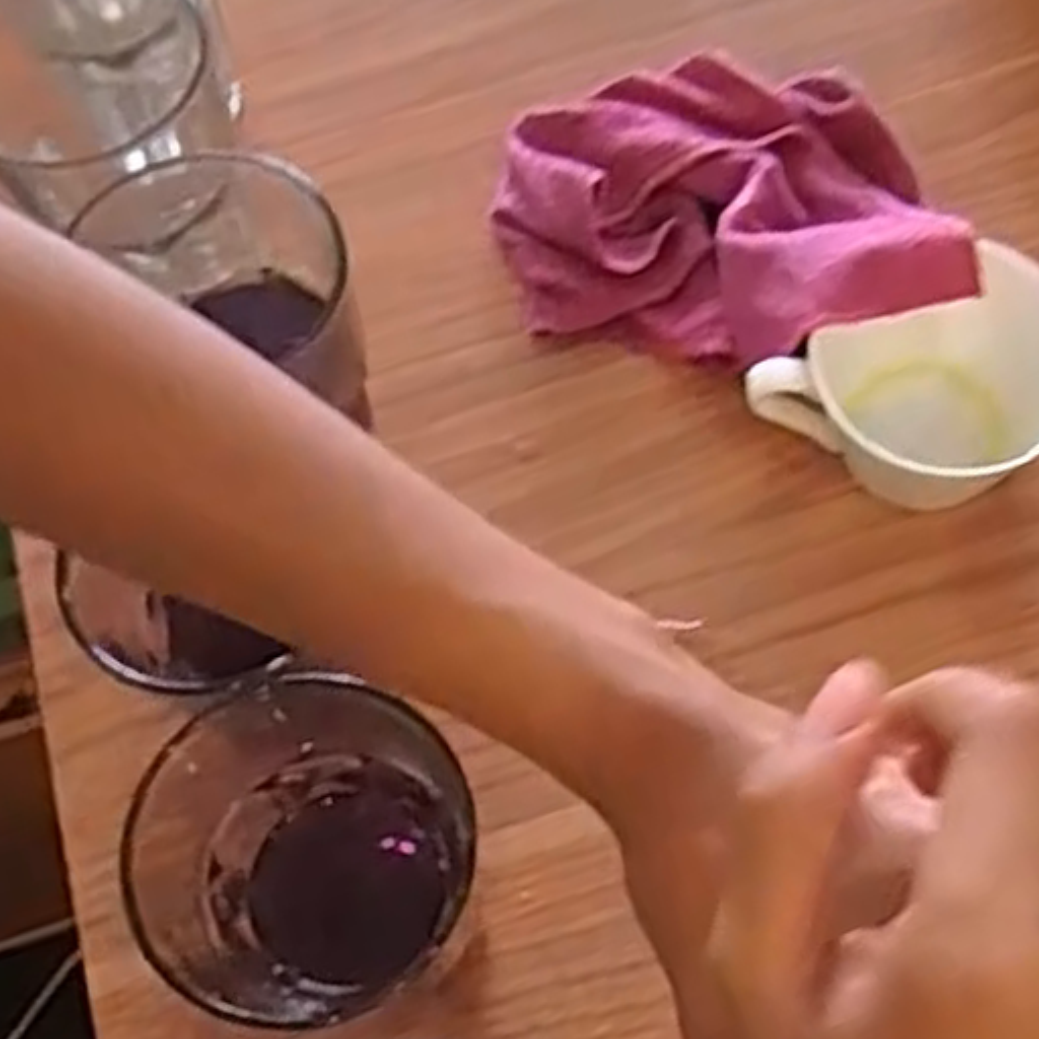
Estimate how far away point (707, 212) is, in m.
0.50
